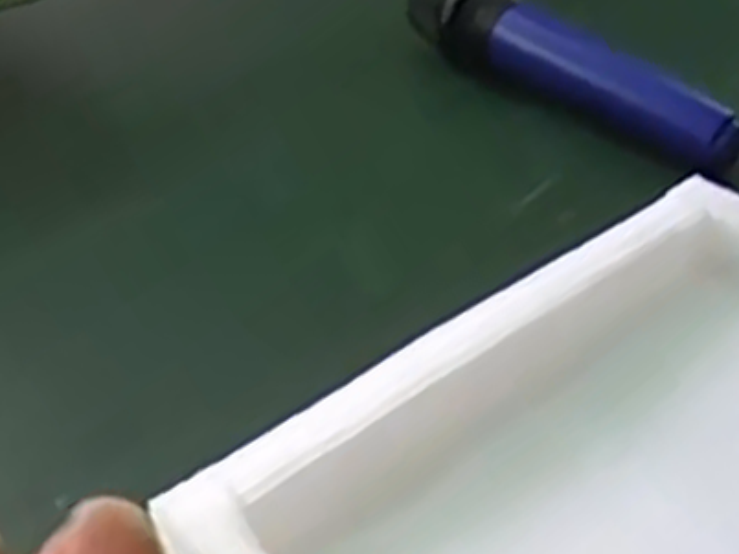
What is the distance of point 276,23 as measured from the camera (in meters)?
0.674

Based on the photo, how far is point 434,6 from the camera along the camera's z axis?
711 millimetres

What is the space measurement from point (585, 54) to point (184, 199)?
0.226 meters

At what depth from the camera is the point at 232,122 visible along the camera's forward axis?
66.7cm

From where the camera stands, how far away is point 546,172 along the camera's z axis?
2.076 ft

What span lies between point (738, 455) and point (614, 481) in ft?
0.163

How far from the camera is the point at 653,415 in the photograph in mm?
452

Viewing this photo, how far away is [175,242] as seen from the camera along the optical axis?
2.156ft

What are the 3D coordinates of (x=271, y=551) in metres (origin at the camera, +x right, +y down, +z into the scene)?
(-0.031, 0.085, 0.398)

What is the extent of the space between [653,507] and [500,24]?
0.348m

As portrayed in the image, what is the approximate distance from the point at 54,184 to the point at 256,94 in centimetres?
12.0

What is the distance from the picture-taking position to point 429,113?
0.672 meters

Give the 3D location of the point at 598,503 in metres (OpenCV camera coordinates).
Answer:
(0.078, 0.077, 0.430)

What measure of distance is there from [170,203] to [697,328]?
303mm

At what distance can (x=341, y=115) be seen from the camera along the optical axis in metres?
0.664

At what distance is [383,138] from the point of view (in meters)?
0.654

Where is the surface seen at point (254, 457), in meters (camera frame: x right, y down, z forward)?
(-0.038, 0.060, 0.426)

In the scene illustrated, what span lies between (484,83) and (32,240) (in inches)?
9.98
